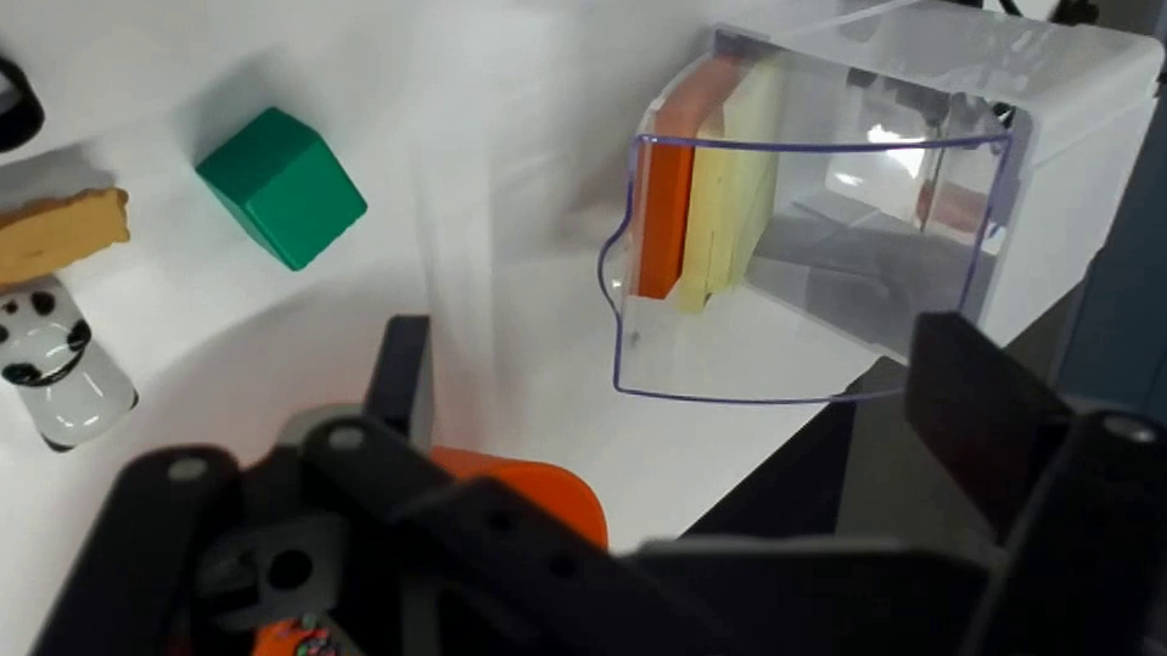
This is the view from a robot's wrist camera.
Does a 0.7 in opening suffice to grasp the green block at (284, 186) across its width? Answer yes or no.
No.
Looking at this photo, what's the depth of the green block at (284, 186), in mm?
246
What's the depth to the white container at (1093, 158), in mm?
344
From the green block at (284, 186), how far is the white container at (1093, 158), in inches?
11.9
